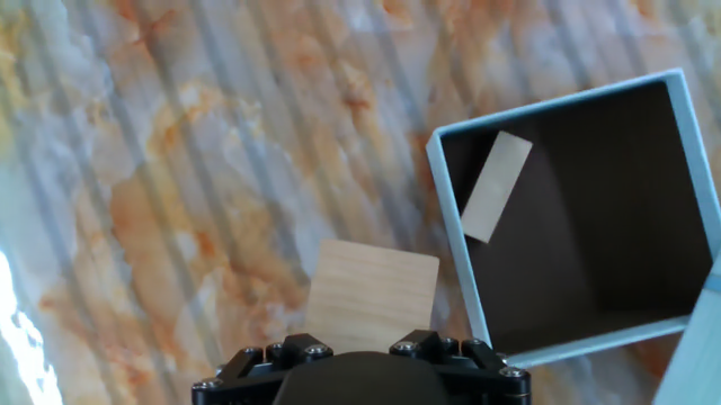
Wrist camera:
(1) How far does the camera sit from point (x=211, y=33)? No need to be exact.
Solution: roughly 37 cm
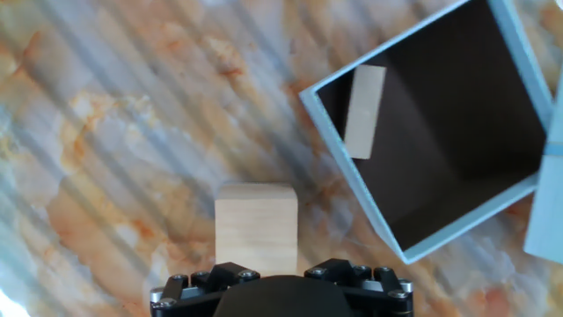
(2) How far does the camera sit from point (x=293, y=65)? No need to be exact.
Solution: roughly 33 cm
